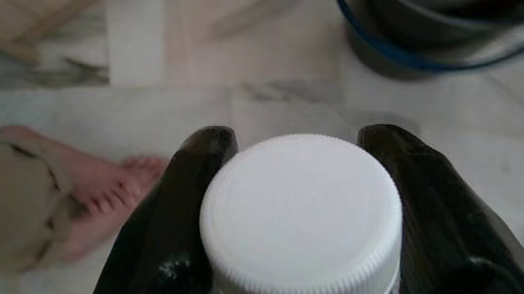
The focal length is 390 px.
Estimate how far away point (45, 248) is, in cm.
52.1
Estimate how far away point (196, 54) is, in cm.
73.5
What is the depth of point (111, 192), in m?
0.627
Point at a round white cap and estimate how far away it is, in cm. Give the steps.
Pixel: (300, 214)
Opposite edges: (202, 237), (400, 237)
Span in pixels = 400 - 202 = 198 px
Real span ≈ 3.0 cm
Depth = focal length * real span / span in pixels = 390 * 3.0 / 198 = 5.9 cm
